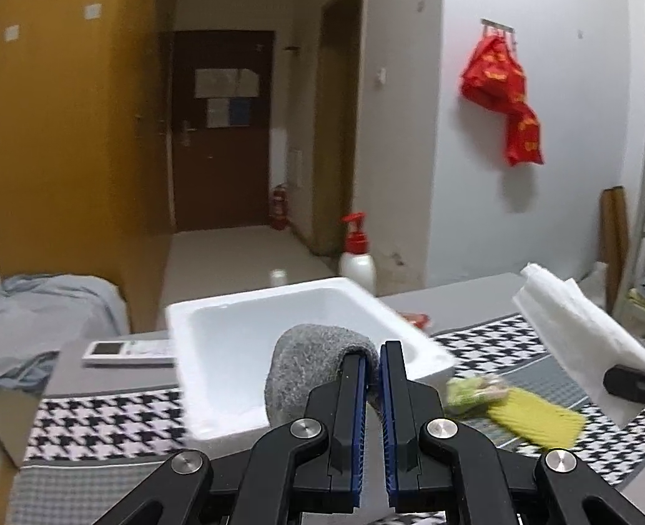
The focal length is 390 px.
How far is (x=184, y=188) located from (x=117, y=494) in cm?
376.4

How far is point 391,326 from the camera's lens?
293mm

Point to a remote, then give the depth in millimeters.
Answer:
(125,352), 495 millimeters

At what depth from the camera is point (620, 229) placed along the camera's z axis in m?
1.95

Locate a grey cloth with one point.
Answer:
[307, 367]

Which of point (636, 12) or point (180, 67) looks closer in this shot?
point (636, 12)

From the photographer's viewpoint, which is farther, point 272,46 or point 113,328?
point 272,46

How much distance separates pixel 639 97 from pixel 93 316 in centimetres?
315.2

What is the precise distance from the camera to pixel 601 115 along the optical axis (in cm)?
174.0

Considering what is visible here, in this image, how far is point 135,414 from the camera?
1.321 feet

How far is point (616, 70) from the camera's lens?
5.489 feet

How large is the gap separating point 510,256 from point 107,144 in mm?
1891

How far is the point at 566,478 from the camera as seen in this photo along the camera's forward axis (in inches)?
2.06

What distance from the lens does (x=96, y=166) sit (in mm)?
1197

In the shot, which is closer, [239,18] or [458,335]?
[458,335]

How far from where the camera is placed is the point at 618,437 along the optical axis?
0.32m

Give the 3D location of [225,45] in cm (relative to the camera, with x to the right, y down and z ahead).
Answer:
(-104.3, -215.3, 334.8)

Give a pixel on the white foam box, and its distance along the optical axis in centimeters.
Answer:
(256,319), 34.8 centimeters

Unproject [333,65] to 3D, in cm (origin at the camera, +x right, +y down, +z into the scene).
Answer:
(4.7, -150.4, 267.5)

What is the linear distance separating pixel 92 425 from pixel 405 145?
165.8cm
